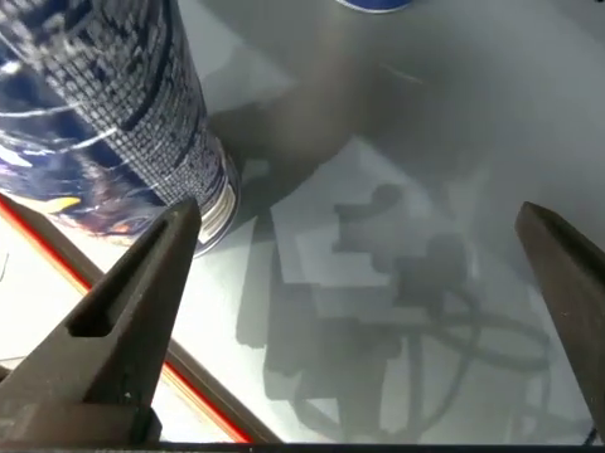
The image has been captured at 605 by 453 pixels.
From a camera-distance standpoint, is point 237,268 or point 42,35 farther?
point 237,268

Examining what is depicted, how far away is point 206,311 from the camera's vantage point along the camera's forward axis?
0.208m

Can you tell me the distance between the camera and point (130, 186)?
0.123m

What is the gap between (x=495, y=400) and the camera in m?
0.207

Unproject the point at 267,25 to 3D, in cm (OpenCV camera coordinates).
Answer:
(-2.0, -11.8, 24.4)

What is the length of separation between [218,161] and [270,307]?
0.079m

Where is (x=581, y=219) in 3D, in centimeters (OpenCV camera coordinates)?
(16.9, -0.4, 23.6)

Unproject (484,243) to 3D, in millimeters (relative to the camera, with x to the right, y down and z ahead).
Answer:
(104, 10, 228)

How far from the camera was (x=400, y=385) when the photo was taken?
20.5 cm

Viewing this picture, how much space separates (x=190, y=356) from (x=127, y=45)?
0.160 meters

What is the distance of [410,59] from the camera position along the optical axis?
25.4 centimetres

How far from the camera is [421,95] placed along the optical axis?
0.249 m

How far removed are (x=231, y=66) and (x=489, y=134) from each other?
0.524ft

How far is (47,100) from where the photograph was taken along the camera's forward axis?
80 millimetres

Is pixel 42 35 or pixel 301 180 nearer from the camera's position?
pixel 42 35

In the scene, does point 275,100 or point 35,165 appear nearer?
point 35,165

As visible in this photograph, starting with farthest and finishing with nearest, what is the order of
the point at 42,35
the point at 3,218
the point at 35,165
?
the point at 3,218, the point at 35,165, the point at 42,35

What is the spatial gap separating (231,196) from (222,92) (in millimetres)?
68

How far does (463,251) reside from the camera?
0.226m

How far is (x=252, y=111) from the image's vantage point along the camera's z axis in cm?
23.4

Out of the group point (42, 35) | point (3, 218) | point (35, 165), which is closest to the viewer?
point (42, 35)

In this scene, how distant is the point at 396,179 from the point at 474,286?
2.91 inches

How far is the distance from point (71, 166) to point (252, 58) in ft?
0.534
